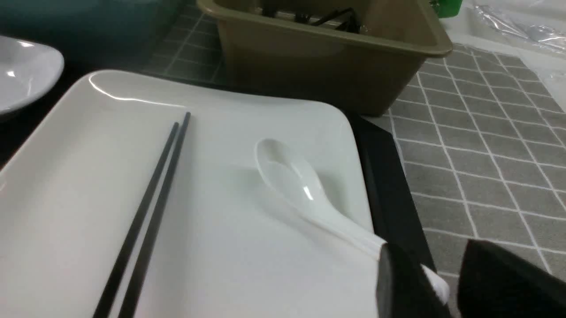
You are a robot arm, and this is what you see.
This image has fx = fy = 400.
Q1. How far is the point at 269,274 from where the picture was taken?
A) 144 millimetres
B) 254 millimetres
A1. B

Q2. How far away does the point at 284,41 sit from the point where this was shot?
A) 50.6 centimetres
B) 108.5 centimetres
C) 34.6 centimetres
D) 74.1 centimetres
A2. C

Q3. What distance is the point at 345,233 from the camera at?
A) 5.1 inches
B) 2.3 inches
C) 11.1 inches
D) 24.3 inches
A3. C

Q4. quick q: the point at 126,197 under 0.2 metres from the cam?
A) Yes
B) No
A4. B

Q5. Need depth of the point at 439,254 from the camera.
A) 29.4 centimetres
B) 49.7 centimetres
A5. A

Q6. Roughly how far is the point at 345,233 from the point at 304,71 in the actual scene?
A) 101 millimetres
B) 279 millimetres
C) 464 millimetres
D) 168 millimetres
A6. D

